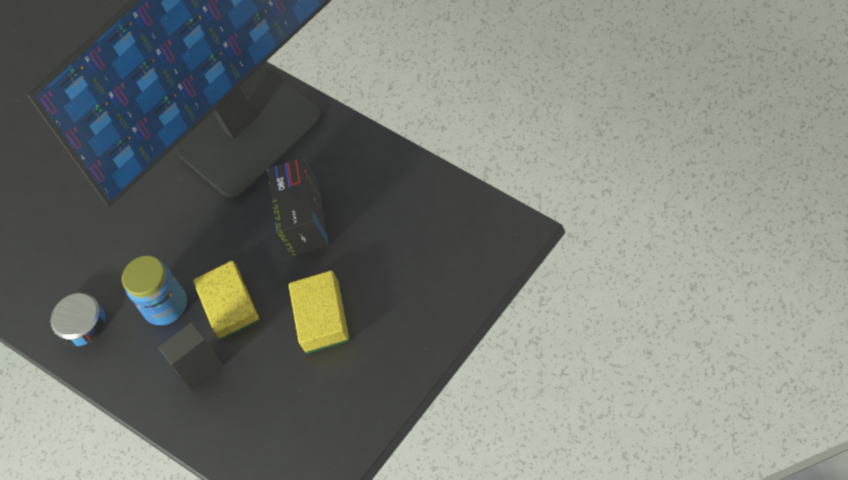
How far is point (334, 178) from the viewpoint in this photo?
390.5 centimetres

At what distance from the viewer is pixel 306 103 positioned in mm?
3985

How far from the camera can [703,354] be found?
4577mm

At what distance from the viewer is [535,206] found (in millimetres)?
4844

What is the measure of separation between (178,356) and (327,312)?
0.800ft

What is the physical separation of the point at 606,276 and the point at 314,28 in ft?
3.14

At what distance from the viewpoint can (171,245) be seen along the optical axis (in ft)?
12.87

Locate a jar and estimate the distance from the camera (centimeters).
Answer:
(154, 290), 376.1 centimeters

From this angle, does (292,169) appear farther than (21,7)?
No

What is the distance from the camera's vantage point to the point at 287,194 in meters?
3.81

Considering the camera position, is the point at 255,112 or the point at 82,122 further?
the point at 255,112

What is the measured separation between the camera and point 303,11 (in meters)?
3.91

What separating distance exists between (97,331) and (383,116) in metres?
1.34

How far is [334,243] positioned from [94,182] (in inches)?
15.69

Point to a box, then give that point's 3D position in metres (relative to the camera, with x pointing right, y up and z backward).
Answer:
[191,356], at (-0.365, -0.183, -3.711)

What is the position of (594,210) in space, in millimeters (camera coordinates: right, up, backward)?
(346, 60, -4803)

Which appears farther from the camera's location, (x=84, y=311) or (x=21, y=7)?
(x=21, y=7)

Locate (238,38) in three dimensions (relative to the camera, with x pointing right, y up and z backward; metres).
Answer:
(-0.301, 0.327, -3.830)

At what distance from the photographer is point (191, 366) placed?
12.231 feet
